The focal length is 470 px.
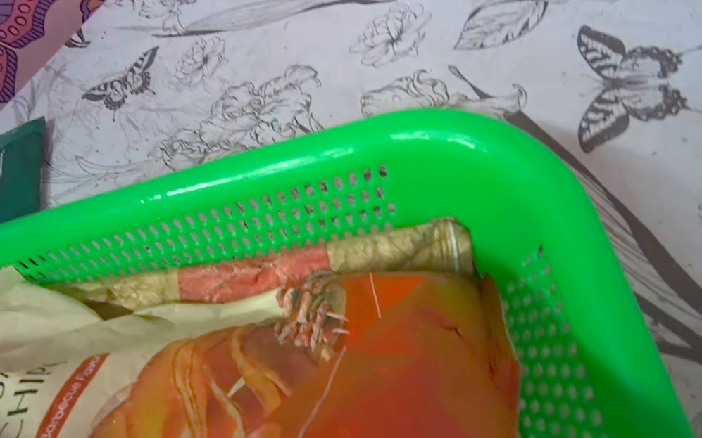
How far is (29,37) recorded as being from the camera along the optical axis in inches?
20.87

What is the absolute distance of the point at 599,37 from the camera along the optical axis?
0.346 meters

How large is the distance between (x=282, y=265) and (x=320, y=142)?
6.5 cm

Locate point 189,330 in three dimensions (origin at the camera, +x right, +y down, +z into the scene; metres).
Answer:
(-0.083, 0.053, 0.231)

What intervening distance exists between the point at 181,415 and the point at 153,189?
0.387 ft

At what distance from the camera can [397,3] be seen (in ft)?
1.348

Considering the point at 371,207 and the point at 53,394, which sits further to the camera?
the point at 371,207

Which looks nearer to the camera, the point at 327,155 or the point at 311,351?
the point at 311,351

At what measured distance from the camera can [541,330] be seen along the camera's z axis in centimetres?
19.5

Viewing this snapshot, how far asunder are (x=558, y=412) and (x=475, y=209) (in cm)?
8.4

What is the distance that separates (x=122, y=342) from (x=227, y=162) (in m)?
0.097

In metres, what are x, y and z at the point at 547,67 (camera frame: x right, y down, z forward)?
(0.126, -0.092, 0.343)

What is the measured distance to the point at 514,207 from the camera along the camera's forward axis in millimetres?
206

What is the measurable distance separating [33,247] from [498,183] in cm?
24.2

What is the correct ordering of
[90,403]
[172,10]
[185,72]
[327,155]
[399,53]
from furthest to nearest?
[172,10] > [185,72] > [399,53] > [327,155] > [90,403]

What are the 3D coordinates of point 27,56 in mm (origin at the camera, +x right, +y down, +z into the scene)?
(-394, -184, 535)

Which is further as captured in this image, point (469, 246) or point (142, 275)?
point (142, 275)

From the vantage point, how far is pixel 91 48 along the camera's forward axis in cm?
49.2

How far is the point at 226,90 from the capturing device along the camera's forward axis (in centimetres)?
40.8

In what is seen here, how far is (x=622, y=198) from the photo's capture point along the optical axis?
0.941 ft

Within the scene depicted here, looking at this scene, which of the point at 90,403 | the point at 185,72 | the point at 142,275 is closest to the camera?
the point at 90,403

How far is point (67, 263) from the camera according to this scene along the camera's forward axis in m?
0.253

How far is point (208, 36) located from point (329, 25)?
0.123 metres
